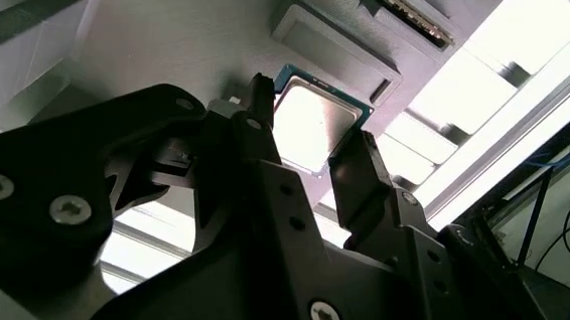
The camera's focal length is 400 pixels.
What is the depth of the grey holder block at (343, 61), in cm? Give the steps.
Physical size ≈ 6.0 cm
Endpoints: (277, 16), (390, 93)
Apparent size = sqrt((390 - 277)^2 + (93 - 16)^2) = 137 px
Distance from the camera = focal length * physical size / apparent size = 400 * 6.0 / 137 = 17.5 cm
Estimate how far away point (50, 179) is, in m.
0.070
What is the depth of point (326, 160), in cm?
15.9
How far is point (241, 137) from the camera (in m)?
0.104
